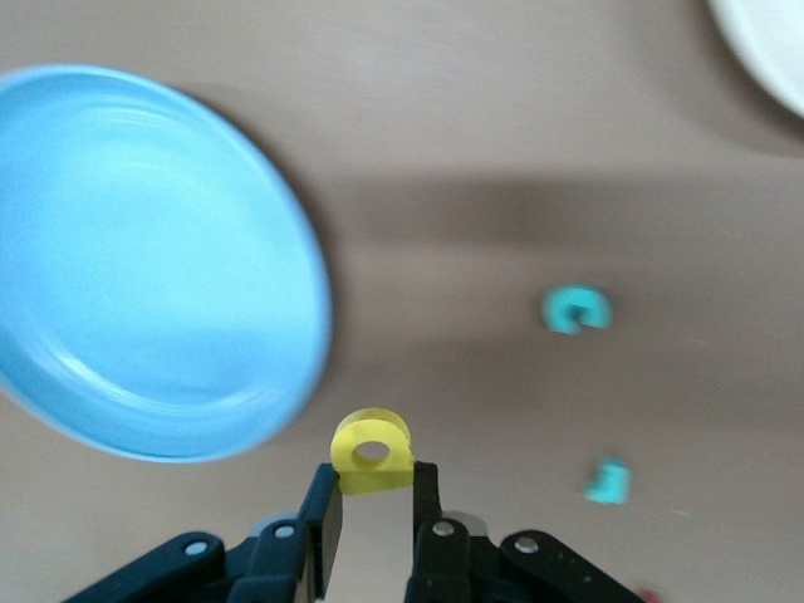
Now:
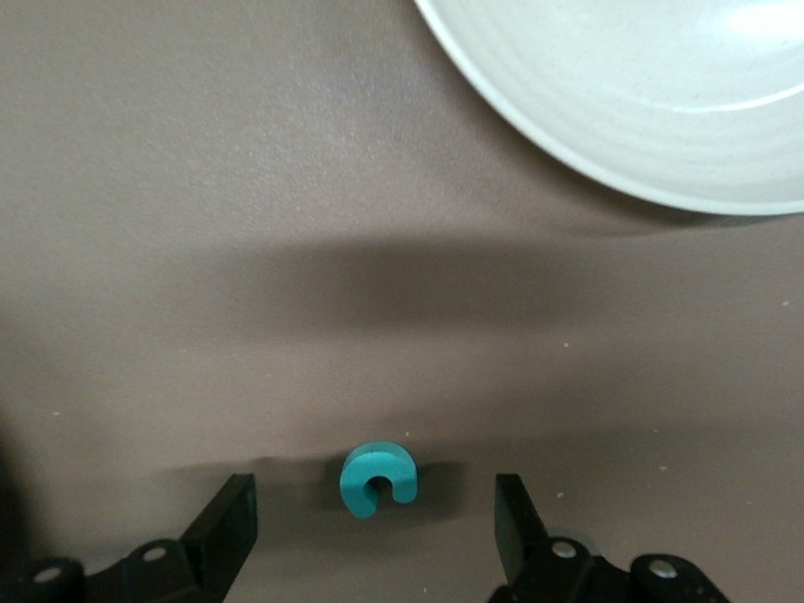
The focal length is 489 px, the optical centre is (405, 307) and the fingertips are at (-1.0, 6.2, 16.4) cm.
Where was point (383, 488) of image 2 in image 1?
[583, 314]
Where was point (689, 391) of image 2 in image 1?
out of view
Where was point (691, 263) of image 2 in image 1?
out of view
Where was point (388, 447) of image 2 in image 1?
[588, 288]
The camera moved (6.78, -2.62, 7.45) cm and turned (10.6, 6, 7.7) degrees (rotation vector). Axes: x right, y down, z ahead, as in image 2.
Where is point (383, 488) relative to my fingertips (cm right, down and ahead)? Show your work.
Same point in image 1: (583, 314)
Lens distortion: small
Without the rotation = (583, 314) rotated by (-10.6, -6, -7.7) degrees = (535, 383)
Shift in x = 535 - 383 = 152 px
Pixels from centre = 535 - 405 = 130 px
Depth = (focal length · move right - pixels from centre · move ahead) / shift = (489 · 6.78 - 130 · 7.45) / 152 = (3315.42 - 968.5) / 152 = 2346.92 / 152 = 15.4 cm
Right of the camera = (x - centre x) · depth / focal length = (383 - 405) · 15.4 / 489 = -0.7 cm
Down from the camera = (y - centre y) · depth / focal length = (488 - 307) · 15.4 / 489 = 5.7 cm
Offset = (right, down, depth) - fingertips = (-0.7, 5.7, 15.4) - (-1.0, 6.2, 16.4) = (0.3, -0.5, -1.0) cm
If I closed now, would that point be between the fingertips? yes
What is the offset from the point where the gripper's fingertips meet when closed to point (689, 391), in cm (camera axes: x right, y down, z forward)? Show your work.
Same point in image 1: out of view, so can't triangulate
Depth by eye ≈ 16.0 cm
Right of the camera = (x - centre x) · depth / focal length = (689 - 405) · 16.0 / 489 = 9.3 cm
Down from the camera = (y - centre y) · depth / focal length = (391 - 307) · 16.0 / 489 = 2.7 cm
Offset = (right, down, depth) - fingertips = (9.3, 2.7, 16.0) - (-1.0, 6.2, 16.4) = (10.3, -3.5, -0.4) cm
If I closed now, would that point be between the fingertips? no
